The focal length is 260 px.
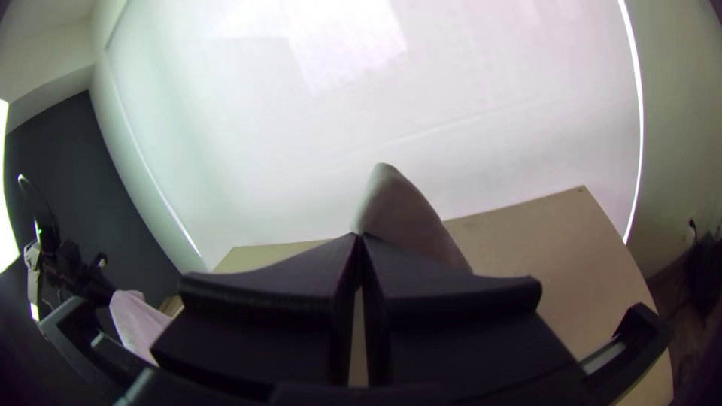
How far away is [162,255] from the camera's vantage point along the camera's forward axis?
4.389 feet

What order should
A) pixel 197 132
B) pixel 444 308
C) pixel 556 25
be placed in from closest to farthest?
pixel 444 308 → pixel 556 25 → pixel 197 132

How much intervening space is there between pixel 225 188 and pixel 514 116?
90.6 cm

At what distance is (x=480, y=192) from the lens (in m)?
0.59

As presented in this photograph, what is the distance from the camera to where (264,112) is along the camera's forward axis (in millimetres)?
658

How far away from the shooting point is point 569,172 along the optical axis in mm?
494

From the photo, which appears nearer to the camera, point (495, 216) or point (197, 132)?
point (495, 216)

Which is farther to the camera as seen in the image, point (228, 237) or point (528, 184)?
point (228, 237)

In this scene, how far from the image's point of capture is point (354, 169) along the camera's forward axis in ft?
2.16

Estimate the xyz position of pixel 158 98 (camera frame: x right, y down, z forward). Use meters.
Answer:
(-0.797, -0.291, 0.764)

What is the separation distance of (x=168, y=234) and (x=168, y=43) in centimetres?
108.4

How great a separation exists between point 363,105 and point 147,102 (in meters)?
0.95

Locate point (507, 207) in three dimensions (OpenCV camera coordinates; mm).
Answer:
(351, 85, 541)

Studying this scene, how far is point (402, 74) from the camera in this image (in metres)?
0.53

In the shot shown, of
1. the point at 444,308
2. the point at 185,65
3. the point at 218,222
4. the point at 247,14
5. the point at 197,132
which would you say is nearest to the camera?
the point at 444,308

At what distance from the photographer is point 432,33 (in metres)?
0.47

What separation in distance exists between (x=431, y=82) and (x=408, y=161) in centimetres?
19.4

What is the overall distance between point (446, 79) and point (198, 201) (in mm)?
1010

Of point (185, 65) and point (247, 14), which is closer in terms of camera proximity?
point (247, 14)

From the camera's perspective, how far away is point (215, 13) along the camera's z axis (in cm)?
55.6

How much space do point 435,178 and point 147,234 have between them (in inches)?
71.51

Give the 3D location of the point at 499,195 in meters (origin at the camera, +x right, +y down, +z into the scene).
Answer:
(0.346, 0.059, 0.576)

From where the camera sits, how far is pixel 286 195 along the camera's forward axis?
0.76m
